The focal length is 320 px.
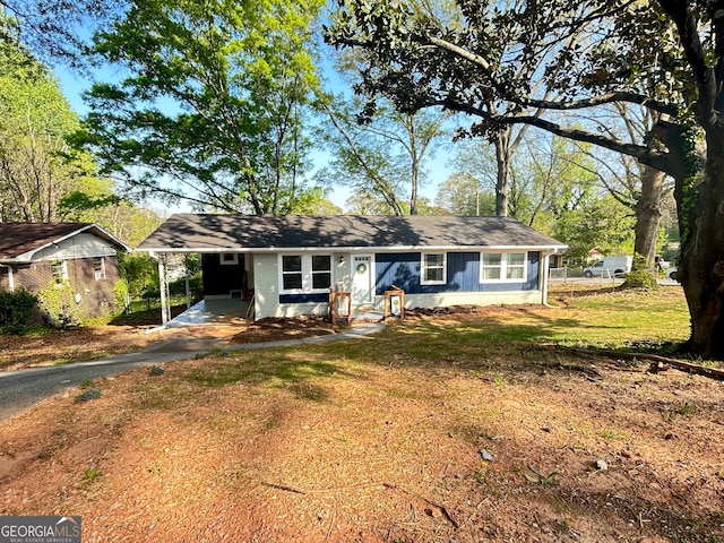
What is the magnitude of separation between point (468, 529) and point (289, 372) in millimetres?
4118

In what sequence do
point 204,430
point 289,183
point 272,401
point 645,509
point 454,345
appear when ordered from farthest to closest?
point 289,183 > point 454,345 > point 272,401 > point 204,430 > point 645,509

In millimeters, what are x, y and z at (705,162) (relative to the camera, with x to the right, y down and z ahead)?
(5920, -1882, 5543)

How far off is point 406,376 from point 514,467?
8.55 ft

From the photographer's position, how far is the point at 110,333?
10.5m

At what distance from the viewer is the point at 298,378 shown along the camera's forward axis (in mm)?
5461

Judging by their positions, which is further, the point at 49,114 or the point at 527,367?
the point at 49,114

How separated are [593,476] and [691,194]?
5.82 metres

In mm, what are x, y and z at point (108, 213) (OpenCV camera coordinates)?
(-24825, -5695, 31422)

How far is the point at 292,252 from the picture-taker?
11609 millimetres

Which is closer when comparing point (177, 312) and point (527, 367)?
point (527, 367)

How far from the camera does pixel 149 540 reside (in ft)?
7.11

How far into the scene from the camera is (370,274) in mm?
12500

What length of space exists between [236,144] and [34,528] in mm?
17881

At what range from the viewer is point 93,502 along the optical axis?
2484 mm

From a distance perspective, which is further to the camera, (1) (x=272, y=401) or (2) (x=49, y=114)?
(2) (x=49, y=114)

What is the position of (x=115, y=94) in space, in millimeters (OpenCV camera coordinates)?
(-11595, -8343, 15148)

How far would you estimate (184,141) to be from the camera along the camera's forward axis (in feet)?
54.9

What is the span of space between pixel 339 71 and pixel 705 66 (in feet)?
65.7

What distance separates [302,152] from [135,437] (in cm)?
1933

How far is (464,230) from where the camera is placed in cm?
1468

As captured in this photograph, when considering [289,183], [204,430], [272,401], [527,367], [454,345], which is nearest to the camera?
[204,430]

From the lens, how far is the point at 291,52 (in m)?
15.2
